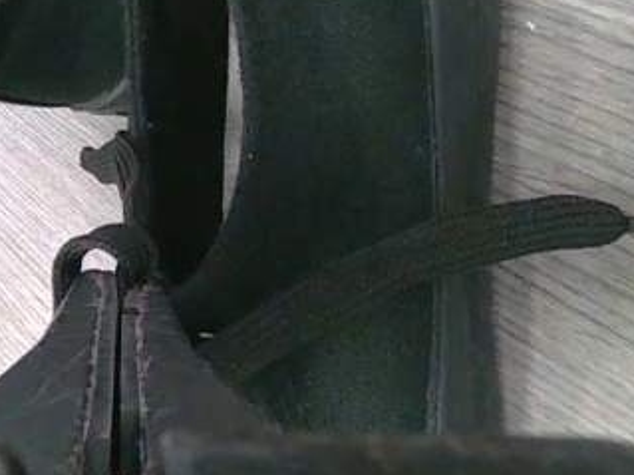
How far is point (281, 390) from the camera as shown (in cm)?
17.4

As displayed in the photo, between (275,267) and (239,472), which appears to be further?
(275,267)

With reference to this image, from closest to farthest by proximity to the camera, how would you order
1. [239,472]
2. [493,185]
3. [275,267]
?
[239,472], [275,267], [493,185]

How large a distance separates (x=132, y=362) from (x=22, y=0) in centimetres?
13.5

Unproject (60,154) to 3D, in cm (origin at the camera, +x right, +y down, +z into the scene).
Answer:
(-9.0, -2.9, 29.2)

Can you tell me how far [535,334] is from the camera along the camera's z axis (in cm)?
19.3

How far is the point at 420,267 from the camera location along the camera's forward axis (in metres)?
0.171

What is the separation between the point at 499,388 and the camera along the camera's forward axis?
0.651 feet

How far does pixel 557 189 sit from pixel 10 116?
0.679ft

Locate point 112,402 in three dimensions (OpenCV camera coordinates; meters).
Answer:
(-0.022, 0.018, 0.090)

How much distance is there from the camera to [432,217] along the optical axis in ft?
0.578

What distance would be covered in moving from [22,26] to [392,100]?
98 millimetres

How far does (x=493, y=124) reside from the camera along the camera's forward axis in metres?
0.194

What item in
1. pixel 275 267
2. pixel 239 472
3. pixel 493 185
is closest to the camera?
pixel 239 472

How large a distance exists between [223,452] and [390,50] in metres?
0.139

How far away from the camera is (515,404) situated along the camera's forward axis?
0.197 m

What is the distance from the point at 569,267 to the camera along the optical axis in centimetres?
18.7

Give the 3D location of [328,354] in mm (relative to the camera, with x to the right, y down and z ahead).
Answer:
(2, 23, 173)

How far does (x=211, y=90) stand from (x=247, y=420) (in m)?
0.092

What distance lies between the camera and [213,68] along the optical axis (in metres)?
0.165

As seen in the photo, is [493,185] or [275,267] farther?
[493,185]

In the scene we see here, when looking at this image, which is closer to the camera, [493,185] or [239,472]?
[239,472]

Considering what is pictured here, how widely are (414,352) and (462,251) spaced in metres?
0.023
